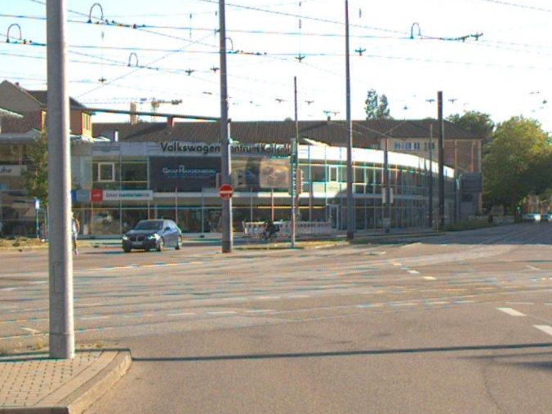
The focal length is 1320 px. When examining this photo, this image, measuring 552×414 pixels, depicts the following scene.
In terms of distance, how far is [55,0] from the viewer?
1356cm

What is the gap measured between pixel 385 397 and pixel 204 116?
44059mm

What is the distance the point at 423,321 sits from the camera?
19761mm

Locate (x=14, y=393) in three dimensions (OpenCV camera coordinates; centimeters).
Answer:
(-215, 146, 1087)

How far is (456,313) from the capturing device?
2090 cm

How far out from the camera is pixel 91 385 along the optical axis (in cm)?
1139

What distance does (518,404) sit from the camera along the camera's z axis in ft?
38.2

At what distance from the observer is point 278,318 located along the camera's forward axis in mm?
19940

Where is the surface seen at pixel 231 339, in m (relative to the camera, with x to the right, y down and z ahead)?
(-0.58, 1.63, 17.01)

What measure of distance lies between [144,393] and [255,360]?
3.16 m

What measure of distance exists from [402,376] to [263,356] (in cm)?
218

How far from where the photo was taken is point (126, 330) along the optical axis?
1812 centimetres

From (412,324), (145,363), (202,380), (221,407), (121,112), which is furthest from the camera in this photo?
(121,112)

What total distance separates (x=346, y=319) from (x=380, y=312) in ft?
4.57

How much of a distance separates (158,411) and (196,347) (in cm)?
498

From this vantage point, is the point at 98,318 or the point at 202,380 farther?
the point at 98,318

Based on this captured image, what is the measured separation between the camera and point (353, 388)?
12.5 m

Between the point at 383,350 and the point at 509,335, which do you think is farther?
the point at 509,335

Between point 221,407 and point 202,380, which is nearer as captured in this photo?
point 221,407

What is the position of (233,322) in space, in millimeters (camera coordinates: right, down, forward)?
(-627, 1616, 19334)

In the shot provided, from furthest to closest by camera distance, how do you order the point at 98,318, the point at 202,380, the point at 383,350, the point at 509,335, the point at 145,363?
1. the point at 98,318
2. the point at 509,335
3. the point at 383,350
4. the point at 145,363
5. the point at 202,380

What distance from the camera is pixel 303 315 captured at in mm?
20631

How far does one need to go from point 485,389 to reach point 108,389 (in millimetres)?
3571
